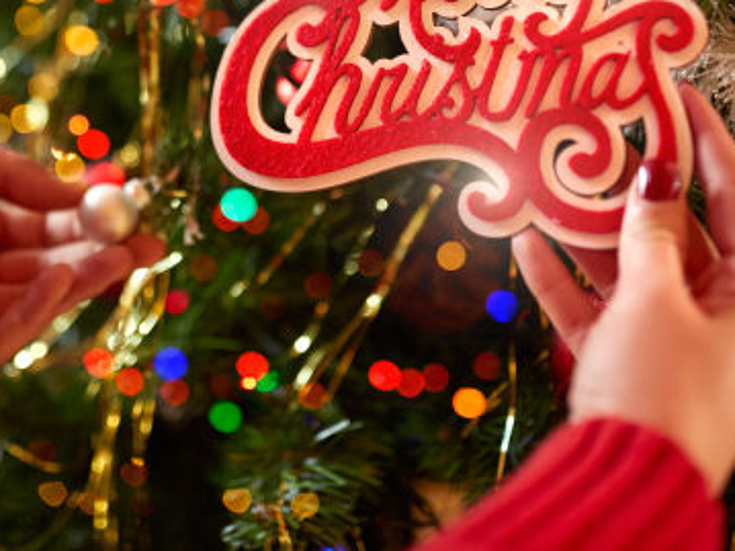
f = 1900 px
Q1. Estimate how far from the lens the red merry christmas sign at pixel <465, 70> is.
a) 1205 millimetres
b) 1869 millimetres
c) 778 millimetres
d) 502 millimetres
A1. c)

